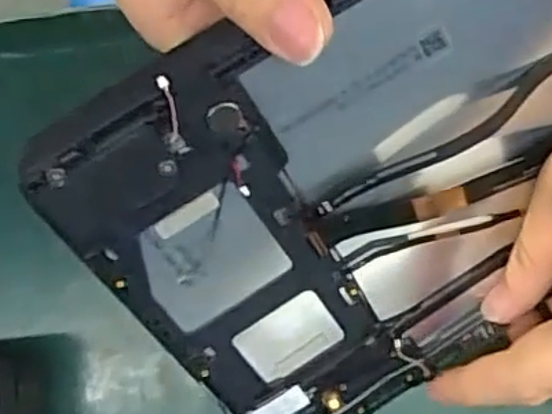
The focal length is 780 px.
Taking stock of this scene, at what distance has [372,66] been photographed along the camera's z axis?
0.783 feet

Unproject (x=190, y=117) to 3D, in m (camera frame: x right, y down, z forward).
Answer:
(-0.023, -0.027, 0.232)

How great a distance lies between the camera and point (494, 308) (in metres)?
0.285

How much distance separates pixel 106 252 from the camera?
25.1 cm

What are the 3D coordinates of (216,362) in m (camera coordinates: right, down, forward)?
(-0.017, 0.051, 0.281)

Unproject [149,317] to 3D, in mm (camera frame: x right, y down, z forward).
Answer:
(-38, 34, 269)

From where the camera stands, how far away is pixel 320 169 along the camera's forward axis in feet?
0.832

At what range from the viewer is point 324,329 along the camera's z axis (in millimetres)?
284

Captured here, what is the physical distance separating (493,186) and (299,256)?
70 mm

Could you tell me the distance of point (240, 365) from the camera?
0.283 meters

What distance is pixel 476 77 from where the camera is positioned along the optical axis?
25.1 centimetres

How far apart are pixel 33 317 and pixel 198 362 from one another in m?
0.104

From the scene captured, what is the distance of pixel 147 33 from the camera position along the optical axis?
0.253m

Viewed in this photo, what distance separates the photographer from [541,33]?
24.6 cm
